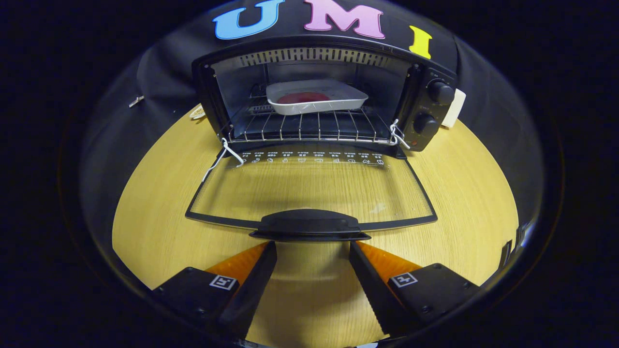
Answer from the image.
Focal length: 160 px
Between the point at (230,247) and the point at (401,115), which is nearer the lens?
the point at (230,247)
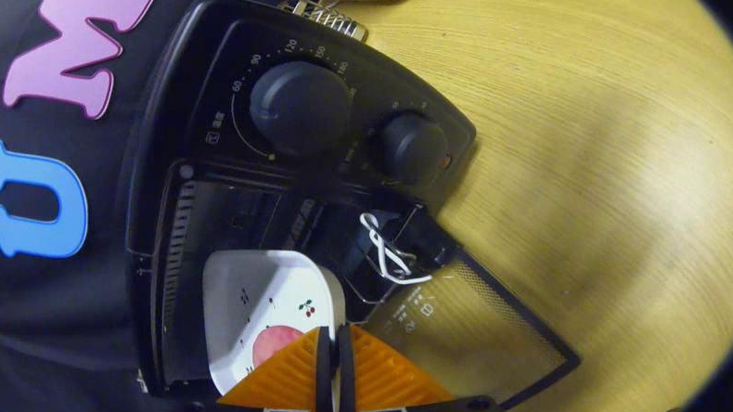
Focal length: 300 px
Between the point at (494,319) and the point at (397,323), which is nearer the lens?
the point at (494,319)
